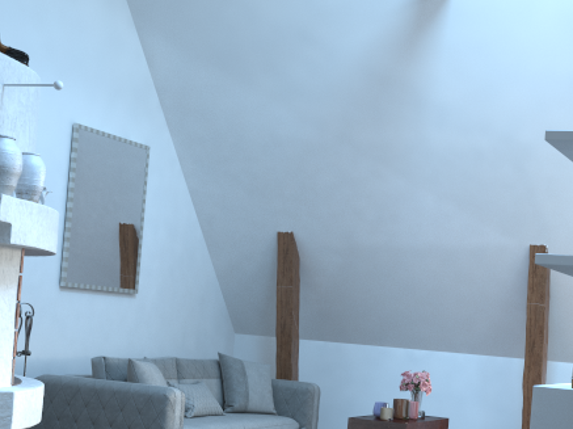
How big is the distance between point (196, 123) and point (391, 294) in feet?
7.10

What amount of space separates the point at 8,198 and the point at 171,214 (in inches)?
168

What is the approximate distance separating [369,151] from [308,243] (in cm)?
118

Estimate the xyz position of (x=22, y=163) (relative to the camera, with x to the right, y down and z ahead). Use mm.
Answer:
(-1291, -243, 5970)

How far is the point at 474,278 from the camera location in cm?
949

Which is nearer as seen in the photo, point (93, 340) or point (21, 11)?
point (21, 11)

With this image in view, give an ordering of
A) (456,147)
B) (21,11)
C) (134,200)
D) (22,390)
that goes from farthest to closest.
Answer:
(134,200) > (456,147) > (21,11) > (22,390)

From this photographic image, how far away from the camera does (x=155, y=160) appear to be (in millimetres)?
9731

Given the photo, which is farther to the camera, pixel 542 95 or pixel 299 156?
pixel 299 156

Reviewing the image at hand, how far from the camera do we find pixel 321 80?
29.5ft

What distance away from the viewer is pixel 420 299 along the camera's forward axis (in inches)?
388

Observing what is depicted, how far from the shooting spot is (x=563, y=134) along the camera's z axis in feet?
13.4

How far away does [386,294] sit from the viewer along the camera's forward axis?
9.97 metres

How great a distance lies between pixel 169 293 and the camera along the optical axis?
9977 mm

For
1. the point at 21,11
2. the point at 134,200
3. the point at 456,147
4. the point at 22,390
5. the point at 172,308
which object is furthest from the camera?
the point at 172,308

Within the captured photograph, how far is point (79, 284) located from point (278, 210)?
1920mm

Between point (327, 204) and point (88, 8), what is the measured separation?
7.83 feet

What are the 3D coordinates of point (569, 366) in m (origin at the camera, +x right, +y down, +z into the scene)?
(2.38, 1.27, 9.58)

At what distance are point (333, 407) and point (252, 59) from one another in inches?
129

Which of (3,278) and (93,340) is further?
(93,340)

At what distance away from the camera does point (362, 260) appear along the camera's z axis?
9.86 metres

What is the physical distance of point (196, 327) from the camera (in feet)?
34.0

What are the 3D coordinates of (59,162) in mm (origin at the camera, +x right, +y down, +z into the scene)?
(-1608, -362, 8617)
